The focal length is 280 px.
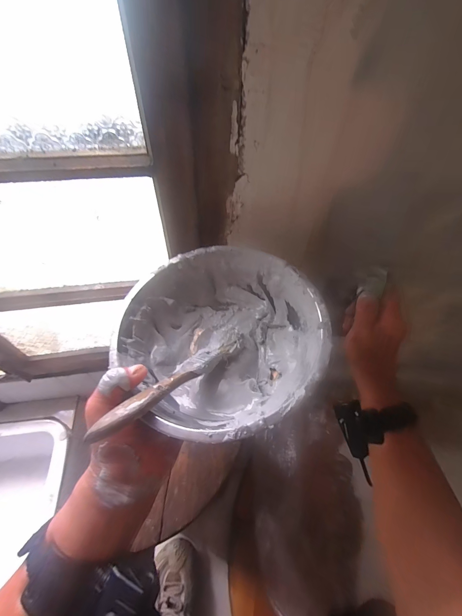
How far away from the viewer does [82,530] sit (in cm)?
21.5

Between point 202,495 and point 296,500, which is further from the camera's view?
point 296,500

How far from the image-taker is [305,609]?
1.560 ft

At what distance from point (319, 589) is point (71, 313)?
0.671 meters

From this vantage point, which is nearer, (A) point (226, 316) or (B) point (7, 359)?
(A) point (226, 316)

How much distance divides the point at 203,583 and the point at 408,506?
0.501 meters

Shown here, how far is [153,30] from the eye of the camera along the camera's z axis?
0.727ft

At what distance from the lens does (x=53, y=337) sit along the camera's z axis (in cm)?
58.0

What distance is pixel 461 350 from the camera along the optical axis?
1.875 ft

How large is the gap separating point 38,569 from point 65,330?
439 mm

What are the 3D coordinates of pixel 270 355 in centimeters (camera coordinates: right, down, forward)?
(4.4, 5.2, 30.7)

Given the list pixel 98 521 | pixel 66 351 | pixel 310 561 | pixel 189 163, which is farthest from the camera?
pixel 66 351

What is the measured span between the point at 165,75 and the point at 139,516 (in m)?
0.380

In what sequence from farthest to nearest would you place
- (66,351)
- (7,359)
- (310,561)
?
(66,351)
(7,359)
(310,561)

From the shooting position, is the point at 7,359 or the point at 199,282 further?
the point at 7,359

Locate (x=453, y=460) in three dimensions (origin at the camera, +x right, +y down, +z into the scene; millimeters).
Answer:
(474, 324, 596)

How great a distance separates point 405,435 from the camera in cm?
30.4

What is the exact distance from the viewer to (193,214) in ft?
1.185

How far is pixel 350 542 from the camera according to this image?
527mm

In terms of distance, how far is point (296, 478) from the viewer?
588mm

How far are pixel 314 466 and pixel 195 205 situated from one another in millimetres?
576

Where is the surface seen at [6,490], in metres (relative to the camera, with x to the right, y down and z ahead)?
(-0.635, 0.516, 0.792)

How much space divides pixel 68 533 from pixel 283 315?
0.887ft
